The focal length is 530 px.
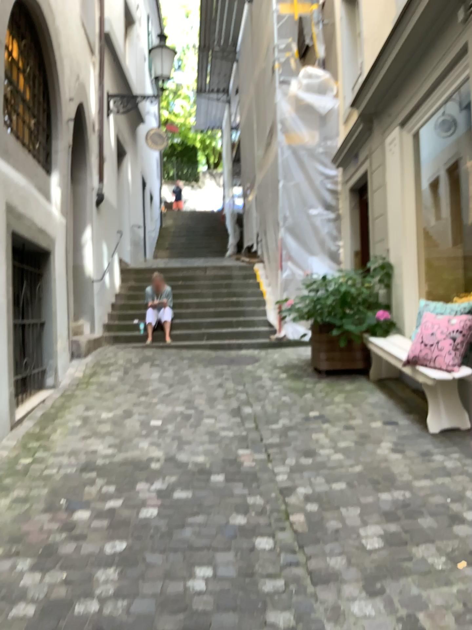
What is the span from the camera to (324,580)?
7.00ft

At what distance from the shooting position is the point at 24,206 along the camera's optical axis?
4.35 metres

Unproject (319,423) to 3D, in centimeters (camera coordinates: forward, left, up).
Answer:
(404, -63, -84)

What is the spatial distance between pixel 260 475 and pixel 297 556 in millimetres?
869

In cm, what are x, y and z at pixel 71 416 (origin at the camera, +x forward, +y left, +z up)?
(440, 138, -85)

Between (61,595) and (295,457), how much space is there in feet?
5.67

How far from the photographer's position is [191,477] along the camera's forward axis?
3.13 m

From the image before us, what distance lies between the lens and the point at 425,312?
3.94 m

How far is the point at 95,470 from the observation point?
3248 millimetres

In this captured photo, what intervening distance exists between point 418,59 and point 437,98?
1.22ft

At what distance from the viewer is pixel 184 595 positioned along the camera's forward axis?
2.04 meters

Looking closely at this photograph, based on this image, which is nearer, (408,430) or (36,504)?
(36,504)

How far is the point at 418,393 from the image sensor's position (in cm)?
439

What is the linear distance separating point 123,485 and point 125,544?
65 centimetres

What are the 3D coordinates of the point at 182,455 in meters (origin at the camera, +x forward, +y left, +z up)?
(3.49, 0.36, -0.94)

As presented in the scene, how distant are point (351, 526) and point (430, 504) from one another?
0.45m

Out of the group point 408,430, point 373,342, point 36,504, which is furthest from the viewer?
point 373,342

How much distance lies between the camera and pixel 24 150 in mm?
4387

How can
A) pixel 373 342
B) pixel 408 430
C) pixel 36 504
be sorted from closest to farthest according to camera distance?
pixel 36 504 → pixel 408 430 → pixel 373 342

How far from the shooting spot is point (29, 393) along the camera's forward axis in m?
4.54

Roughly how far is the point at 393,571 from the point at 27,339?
3.54 meters

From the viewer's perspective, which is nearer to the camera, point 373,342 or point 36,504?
point 36,504
